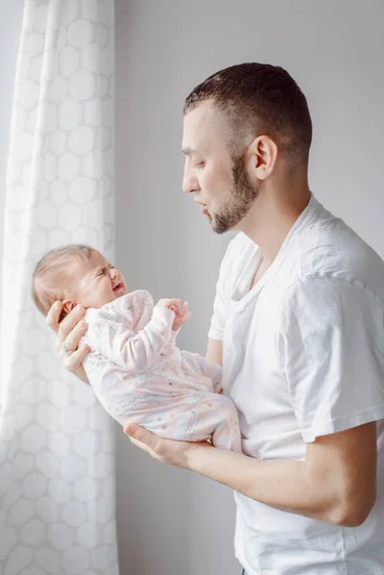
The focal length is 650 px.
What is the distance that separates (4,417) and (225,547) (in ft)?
3.13

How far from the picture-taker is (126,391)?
1.34 meters

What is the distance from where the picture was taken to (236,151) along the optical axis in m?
1.22

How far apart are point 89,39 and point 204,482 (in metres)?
1.48

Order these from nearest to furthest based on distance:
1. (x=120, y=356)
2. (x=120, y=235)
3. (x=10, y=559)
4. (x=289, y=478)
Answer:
(x=289, y=478)
(x=120, y=356)
(x=10, y=559)
(x=120, y=235)

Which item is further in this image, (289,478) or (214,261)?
(214,261)

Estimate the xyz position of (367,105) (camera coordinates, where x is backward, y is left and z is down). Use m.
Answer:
(-2.15, -0.58, -0.60)

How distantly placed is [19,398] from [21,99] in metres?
0.84

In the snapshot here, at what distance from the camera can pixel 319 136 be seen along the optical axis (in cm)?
216

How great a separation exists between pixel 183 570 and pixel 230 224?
153 centimetres

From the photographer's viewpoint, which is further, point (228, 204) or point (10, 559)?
point (10, 559)

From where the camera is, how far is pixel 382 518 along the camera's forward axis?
1210 mm

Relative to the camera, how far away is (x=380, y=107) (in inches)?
84.5

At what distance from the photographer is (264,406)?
4.05ft

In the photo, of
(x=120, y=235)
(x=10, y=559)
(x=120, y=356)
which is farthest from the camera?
(x=120, y=235)

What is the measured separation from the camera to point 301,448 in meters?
1.19

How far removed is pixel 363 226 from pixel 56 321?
118 centimetres

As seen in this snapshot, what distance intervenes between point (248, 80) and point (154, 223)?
103cm

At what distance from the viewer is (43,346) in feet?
6.19

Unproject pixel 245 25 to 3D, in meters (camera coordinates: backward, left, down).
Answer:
(-2.14, -0.18, -0.86)

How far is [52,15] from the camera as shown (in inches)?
70.2

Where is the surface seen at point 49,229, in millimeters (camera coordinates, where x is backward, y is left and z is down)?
(-1865, 406, -165)
